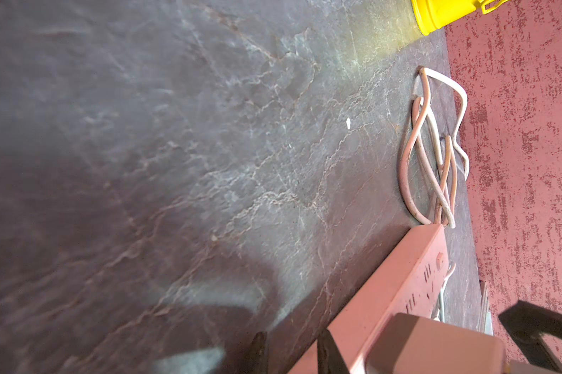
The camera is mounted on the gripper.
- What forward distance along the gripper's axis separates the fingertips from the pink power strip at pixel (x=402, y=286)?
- 4.6 centimetres
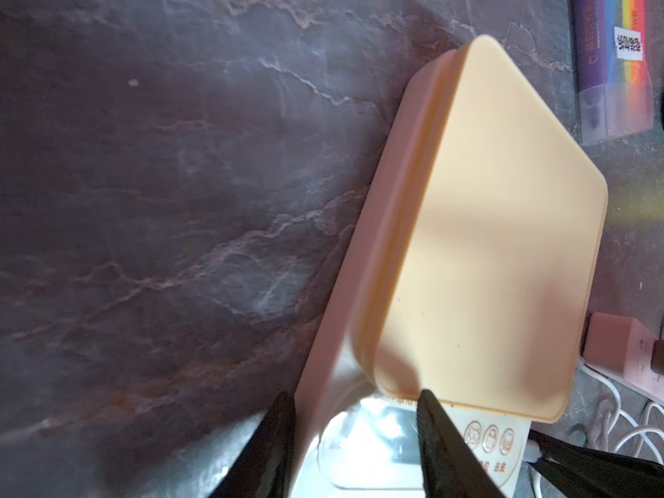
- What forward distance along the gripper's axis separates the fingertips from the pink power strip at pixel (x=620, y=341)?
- 9.7 centimetres
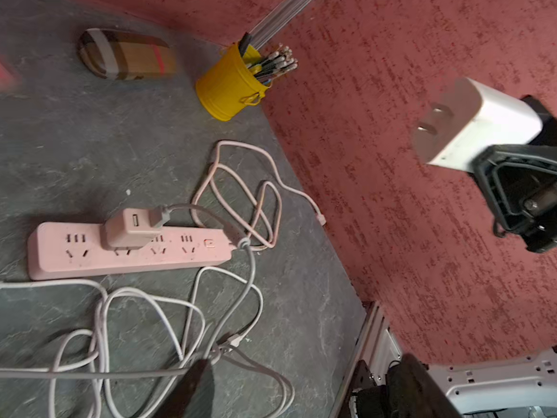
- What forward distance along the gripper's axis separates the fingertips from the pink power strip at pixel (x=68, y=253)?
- 17.8 centimetres
